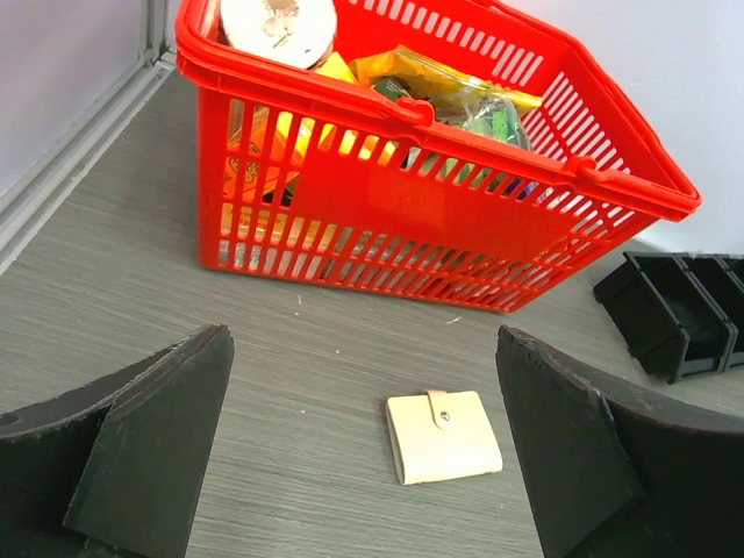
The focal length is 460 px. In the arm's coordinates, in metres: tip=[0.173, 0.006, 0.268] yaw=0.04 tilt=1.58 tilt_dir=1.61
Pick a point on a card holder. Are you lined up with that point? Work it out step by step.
Card holder: at (442, 436)
Going straight down, the gripper lands at: (235, 518)
Offset right in the picture ≈ 0.167 m
Offset up in the picture ≈ 0.076 m
Picture right, in the arm's axes = (cos(yaw), sin(yaw)) = (cos(0.04), sin(0.04)) = (0.999, 0.040)
Picture up, in the arm's axes = (-sin(yaw), cos(yaw)) = (-0.040, 0.999)
Move = offset right * picture right + offset up * picture up = 0.167 * (0.999, 0.040) + 0.076 * (-0.040, 0.999) = (0.164, 0.083) m
Target = tip + move = (0.173, 0.006) + (0.164, 0.083) = (0.337, 0.089) m
Distance to move = sqrt(0.164^2 + 0.083^2) = 0.184 m
Lined up (within 0.02 m)? 0.184 >= 0.02, so no
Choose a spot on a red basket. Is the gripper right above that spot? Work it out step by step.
Red basket: at (407, 111)
Going straight down, the gripper lands at: (235, 518)
Offset right in the picture ≈ 0.032 m
Offset up in the picture ≈ 0.180 m
Picture right, in the arm's axes = (cos(yaw), sin(yaw)) = (cos(0.04), sin(0.04)) = (0.999, 0.040)
Picture up, in the arm's axes = (-sin(yaw), cos(yaw)) = (-0.040, 0.999)
Move = offset right * picture right + offset up * picture up = 0.032 * (0.999, 0.040) + 0.180 * (-0.040, 0.999) = (0.025, 0.181) m
Target = tip + move = (0.173, 0.006) + (0.025, 0.181) = (0.198, 0.187) m
Distance to move = sqrt(0.025^2 + 0.181^2) = 0.183 m
Lined up (within 0.02 m)? 0.183 >= 0.02, so no
